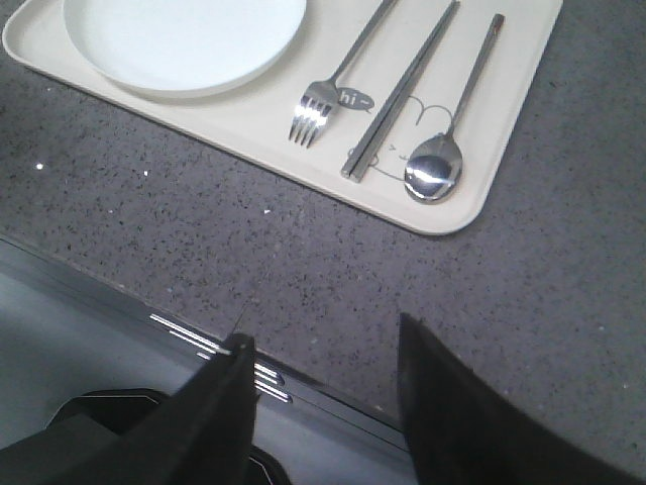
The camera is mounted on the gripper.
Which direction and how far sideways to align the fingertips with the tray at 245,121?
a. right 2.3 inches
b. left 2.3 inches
b.
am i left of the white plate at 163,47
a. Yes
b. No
b.
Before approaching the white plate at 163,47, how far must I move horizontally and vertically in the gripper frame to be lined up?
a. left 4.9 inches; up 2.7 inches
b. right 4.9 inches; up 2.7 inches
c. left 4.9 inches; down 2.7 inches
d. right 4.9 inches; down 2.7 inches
a.
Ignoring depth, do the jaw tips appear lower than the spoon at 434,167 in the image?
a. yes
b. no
a.
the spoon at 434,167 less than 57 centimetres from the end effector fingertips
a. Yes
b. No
a.
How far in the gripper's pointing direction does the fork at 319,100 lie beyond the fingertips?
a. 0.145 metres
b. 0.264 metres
b.
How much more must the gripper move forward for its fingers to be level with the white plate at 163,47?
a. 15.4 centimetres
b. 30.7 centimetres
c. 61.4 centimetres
b.
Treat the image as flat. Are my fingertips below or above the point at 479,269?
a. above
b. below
b.
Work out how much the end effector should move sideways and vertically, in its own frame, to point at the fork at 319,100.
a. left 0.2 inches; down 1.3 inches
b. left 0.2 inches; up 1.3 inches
b.
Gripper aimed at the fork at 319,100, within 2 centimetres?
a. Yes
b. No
b.
